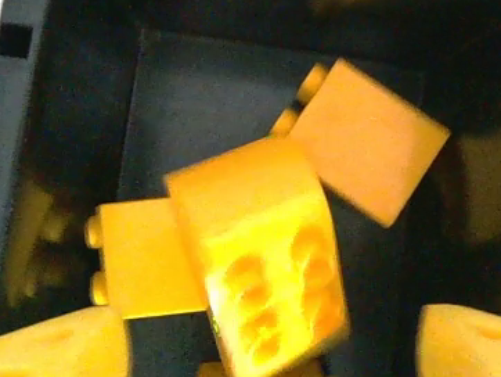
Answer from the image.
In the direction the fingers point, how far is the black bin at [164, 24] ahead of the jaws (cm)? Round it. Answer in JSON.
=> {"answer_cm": 11}
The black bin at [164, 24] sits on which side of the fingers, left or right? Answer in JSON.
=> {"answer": "left"}
